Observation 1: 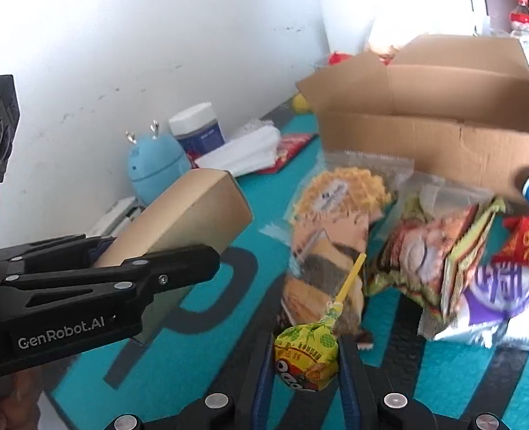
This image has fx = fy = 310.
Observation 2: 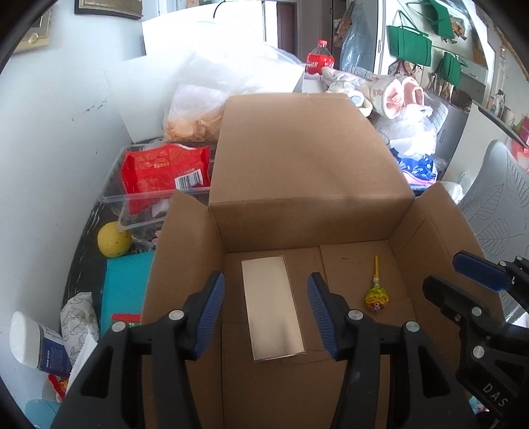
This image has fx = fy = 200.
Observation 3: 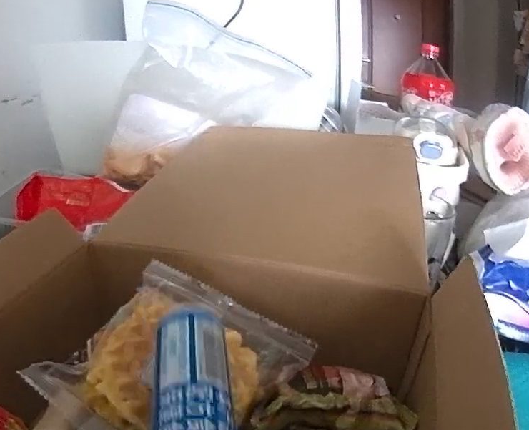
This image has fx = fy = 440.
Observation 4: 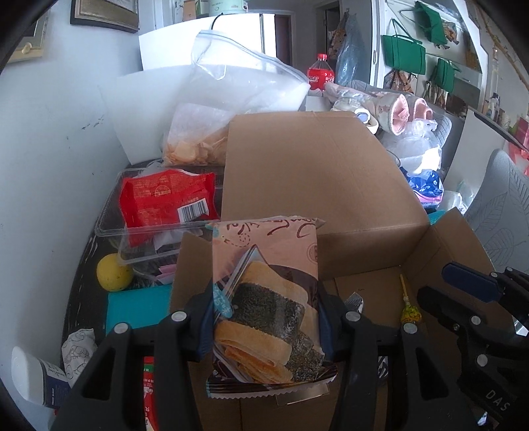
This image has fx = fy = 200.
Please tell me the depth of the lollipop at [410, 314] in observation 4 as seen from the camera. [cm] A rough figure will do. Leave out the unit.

17

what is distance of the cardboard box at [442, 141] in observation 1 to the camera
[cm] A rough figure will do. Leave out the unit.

22

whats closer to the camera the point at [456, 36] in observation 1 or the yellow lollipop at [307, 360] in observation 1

yellow lollipop at [307, 360] in observation 1

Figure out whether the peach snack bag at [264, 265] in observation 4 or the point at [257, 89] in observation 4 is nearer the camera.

peach snack bag at [264, 265] in observation 4

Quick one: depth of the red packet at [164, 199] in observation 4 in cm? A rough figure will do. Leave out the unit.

25

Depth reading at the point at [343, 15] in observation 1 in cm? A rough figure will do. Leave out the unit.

58

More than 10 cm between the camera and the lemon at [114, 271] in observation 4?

yes

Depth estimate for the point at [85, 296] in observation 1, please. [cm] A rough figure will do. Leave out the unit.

8

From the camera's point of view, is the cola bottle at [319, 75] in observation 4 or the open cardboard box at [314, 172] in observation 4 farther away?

cola bottle

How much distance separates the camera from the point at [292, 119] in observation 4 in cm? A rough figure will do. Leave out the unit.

30

